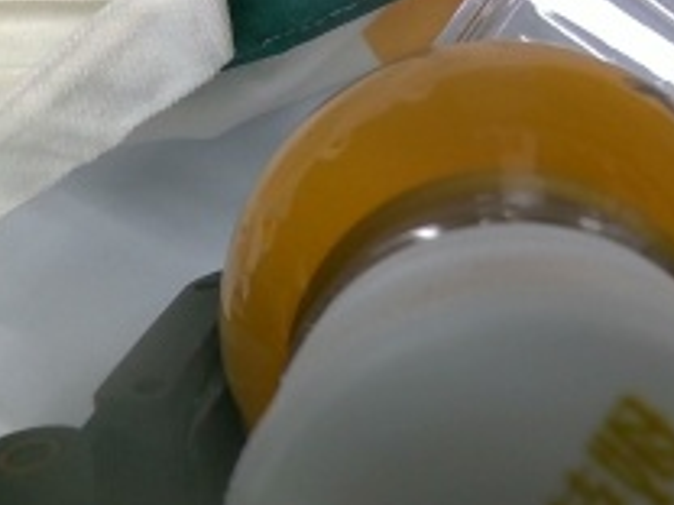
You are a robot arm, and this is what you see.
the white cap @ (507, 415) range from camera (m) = 0.051
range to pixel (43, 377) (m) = 0.289
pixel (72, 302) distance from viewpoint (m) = 0.281
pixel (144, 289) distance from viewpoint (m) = 0.274
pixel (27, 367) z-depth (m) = 0.289
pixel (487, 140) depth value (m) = 0.073
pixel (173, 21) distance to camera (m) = 0.148
